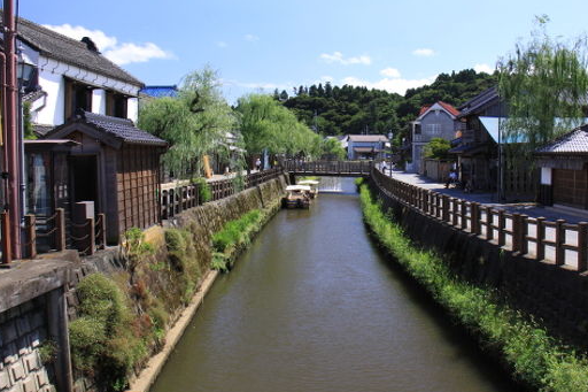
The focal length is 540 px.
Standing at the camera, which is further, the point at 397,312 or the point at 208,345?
the point at 397,312

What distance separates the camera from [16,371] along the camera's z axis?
7413mm

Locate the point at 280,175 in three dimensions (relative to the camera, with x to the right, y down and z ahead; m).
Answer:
(-1.18, -1.89, 49.27)

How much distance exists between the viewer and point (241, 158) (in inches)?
1130

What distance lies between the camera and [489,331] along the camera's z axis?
11.0 meters

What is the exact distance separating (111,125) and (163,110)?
9585 millimetres

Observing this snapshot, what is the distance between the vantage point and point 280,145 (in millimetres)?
47721

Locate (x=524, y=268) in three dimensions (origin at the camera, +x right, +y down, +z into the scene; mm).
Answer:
(4839, 1521, 11217)

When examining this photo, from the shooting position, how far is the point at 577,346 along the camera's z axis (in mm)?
8689

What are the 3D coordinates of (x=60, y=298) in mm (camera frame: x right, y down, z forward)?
(-3450, 1508, 8251)

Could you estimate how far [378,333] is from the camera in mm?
13372

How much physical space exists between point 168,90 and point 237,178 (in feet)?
57.1

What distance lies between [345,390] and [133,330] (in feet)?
13.4

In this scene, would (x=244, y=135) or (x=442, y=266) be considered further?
(x=244, y=135)

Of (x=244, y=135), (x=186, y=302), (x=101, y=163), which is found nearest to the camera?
(x=101, y=163)

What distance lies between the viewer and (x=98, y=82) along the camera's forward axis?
23.0 meters

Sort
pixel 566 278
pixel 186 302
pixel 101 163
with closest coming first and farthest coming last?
pixel 566 278
pixel 101 163
pixel 186 302

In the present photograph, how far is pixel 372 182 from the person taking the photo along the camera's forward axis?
4636 centimetres

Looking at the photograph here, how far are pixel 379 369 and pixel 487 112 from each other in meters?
28.2

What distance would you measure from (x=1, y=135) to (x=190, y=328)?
699 centimetres

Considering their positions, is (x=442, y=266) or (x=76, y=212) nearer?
(x=76, y=212)

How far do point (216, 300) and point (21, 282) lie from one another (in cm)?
945

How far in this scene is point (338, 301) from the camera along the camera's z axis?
16.2 metres
